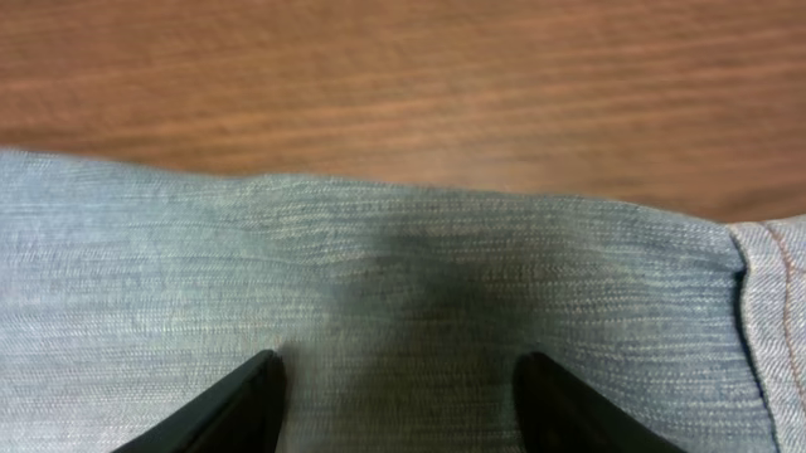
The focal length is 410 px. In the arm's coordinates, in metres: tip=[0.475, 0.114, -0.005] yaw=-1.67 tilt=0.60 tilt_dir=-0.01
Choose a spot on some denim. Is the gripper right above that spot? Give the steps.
Denim: at (174, 272)
Where the gripper would land: (399, 371)
Offset right in the image ≈ -0.063 m
Offset up in the image ≈ 0.024 m
Image right, in the arm's axes = (cos(yaw), sin(yaw)) = (cos(-1.67), sin(-1.67)) = (-0.099, -0.995)
Image up, in the arm's axes = (-sin(yaw), cos(yaw)) = (0.995, -0.099)
Move = offset right * image right + offset up * image up = -0.063 * (-0.099, -0.995) + 0.024 * (0.995, -0.099) = (0.030, 0.060) m
Target = tip + move = (0.475, 0.114) + (0.030, 0.060) = (0.505, 0.174) m
Distance to move = sqrt(0.030^2 + 0.060^2) = 0.067 m
Lined up (within 0.02 m)? 0.067 >= 0.02, so no
